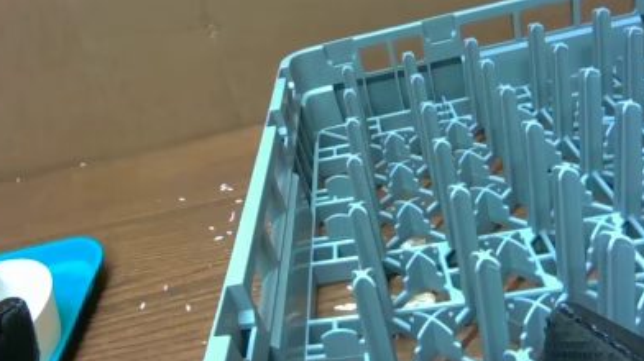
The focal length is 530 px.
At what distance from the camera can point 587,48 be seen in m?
0.483

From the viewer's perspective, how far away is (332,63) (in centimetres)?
50.7

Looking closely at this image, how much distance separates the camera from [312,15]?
57.1 cm

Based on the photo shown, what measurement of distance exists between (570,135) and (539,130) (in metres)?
0.140

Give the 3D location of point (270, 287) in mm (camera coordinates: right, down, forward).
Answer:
(-27, 54, 276)

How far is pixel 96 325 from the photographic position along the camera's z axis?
39.6 cm

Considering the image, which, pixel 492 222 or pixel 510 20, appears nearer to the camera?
pixel 492 222

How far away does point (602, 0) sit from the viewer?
48.9cm

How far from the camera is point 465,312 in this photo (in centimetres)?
30.7

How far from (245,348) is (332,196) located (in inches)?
8.89

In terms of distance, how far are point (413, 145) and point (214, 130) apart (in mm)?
272

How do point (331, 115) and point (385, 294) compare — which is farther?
point (331, 115)

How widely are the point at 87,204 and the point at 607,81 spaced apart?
518 millimetres

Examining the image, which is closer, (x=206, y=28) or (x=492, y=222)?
(x=492, y=222)

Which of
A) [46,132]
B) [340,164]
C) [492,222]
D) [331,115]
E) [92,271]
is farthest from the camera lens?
[46,132]

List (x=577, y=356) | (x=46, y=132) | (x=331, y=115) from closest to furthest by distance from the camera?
1. (x=577, y=356)
2. (x=331, y=115)
3. (x=46, y=132)

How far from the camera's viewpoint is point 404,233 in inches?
14.63

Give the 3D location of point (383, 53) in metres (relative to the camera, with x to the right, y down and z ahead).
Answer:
(0.059, -0.123, 0.510)

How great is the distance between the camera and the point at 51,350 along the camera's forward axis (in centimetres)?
35.1

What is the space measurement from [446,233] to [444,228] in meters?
0.029

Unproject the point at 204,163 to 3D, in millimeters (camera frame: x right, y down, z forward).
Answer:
(-131, -19, 587)

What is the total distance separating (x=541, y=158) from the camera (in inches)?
12.49

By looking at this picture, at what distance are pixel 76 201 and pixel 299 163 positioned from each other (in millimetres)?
303
